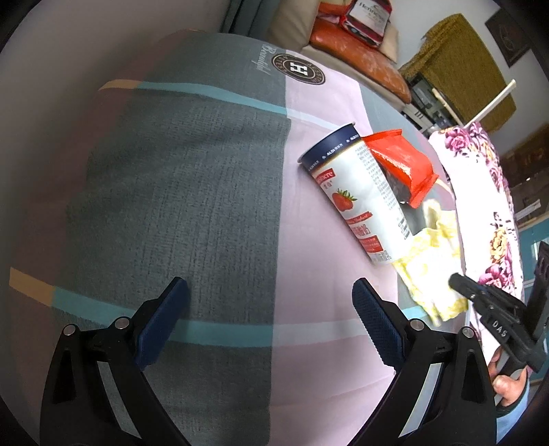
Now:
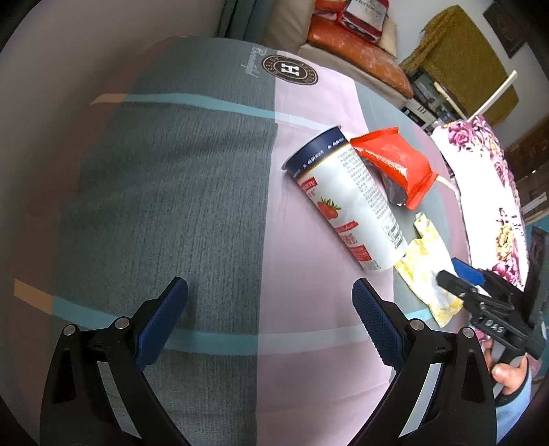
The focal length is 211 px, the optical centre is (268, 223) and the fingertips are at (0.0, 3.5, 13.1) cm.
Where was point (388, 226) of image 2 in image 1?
[398, 218]
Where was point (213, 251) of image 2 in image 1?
[229, 239]
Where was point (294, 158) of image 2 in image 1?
[312, 151]
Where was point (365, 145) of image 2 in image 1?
[372, 145]
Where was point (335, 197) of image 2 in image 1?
[351, 189]
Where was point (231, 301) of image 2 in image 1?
[247, 290]
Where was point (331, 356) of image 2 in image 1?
[343, 348]
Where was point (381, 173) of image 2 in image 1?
[386, 171]
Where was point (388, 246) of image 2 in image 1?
[399, 237]
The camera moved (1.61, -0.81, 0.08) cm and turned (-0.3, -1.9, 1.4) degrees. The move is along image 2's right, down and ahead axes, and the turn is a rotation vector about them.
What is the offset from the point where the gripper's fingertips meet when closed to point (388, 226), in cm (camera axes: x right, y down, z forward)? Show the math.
Match in image 1: (398, 218)
Lens distortion: too large to triangulate
Depth ≈ 13.4 cm
Right of the camera ≈ 8.6 cm
Down from the camera ≈ 0.2 cm
Offset = (right, down, depth) - fingertips = (8.6, 0.2, 13.4) - (0.0, 3.5, 13.1) = (8.6, -3.3, 0.3) cm
Would closing now pinch that exact spot? no
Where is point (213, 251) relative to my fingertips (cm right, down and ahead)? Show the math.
Match in image 1: (229, 239)
Lens distortion: small
With the camera's turn undone = (229, 239) rotated by (0.3, 1.9, -1.4) degrees = (237, 239)
Shift in x = 237 - 213 = 24 px
Pixels from centre = 237 - 268 = -31 px
Depth = (focal length × move right - pixels from centre × move ahead) / shift = (211 × 1.61 - (-31) × 0.08) / 24 = (339.71 - (-2.48)) / 24 = 342.19 / 24 = 14.3 cm
Right of the camera = (x - centre x) × depth / focal length = (213 - 268) × 14.3 / 211 = -3.7 cm
Down from the camera = (y - centre y) × depth / focal length = (251 - 223) × 14.3 / 211 = 1.9 cm
Offset = (right, down, depth) - fingertips = (-3.7, 1.9, 14.3) - (0.0, 3.5, 13.1) = (-3.7, -1.6, 1.2) cm
Would closing now pinch that exact spot? no
